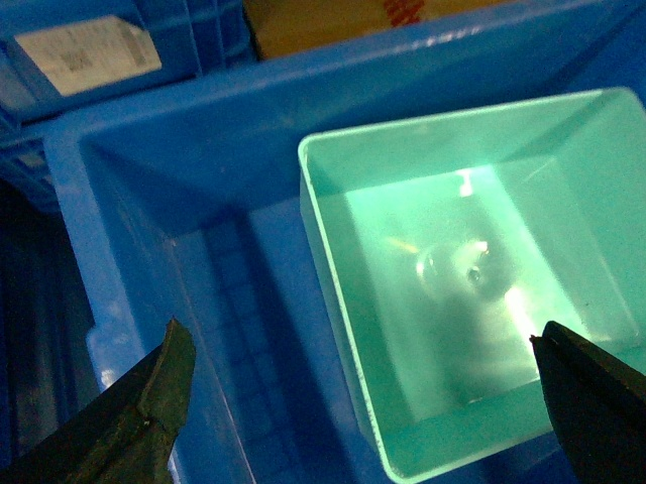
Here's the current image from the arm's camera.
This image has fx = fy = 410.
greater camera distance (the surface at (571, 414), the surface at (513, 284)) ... surface at (513, 284)
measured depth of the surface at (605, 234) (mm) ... 424
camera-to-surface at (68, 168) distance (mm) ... 210
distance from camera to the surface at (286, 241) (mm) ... 390
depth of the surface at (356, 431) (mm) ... 353
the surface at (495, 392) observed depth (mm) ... 374
